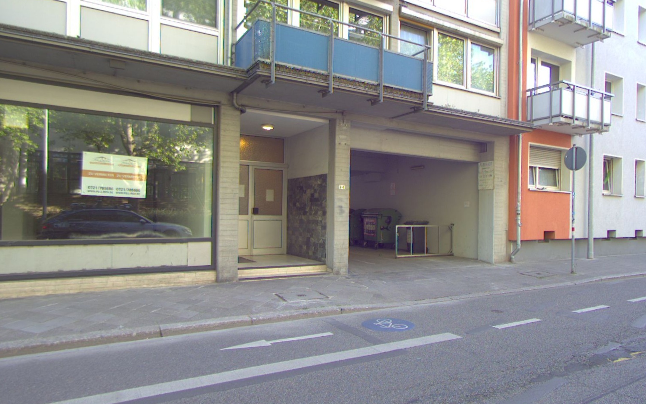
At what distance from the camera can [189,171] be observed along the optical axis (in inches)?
383

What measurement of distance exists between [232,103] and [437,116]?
4918 mm

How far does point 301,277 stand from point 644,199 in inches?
584

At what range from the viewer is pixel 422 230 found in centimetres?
1300

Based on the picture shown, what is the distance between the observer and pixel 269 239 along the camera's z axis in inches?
447

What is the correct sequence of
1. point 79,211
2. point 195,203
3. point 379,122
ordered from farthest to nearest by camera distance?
point 79,211
point 379,122
point 195,203

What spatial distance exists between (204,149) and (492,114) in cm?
706

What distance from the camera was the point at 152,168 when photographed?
16.3 meters

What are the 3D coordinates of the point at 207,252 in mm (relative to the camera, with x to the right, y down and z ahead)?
(-2225, 931, 8214)

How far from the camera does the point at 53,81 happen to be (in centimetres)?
700

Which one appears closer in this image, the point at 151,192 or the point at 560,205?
the point at 560,205

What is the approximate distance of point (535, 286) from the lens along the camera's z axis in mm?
8821

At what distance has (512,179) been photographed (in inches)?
478

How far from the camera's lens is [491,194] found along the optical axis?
12008mm

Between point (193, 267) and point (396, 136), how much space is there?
5.94 metres

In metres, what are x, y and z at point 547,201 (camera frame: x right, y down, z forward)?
(6.99, -0.01, 13.03)

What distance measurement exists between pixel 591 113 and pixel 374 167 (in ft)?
23.9

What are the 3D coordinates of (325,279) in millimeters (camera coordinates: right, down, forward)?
(53, 1503, 8554)

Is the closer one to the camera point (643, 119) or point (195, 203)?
point (195, 203)

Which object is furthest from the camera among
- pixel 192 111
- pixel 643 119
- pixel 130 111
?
pixel 643 119

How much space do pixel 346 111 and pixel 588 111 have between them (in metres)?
7.60

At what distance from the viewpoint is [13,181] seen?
11.0 metres

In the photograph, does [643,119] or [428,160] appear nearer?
[428,160]
